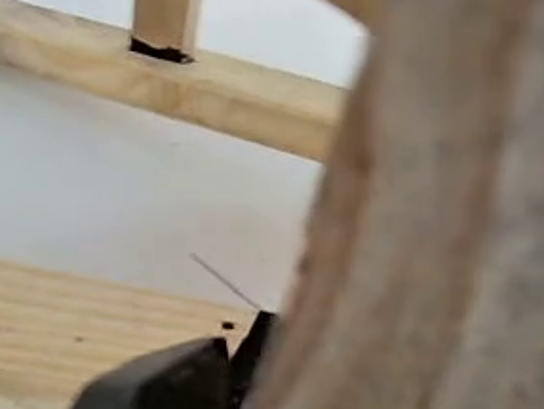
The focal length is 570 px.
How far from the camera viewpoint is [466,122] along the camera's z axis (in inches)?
2.20

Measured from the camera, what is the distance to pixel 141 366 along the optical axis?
0.245 feet

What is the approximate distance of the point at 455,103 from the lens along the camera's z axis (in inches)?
2.21

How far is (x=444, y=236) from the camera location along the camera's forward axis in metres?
0.056

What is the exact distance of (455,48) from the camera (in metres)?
0.056

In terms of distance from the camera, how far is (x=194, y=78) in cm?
25.1
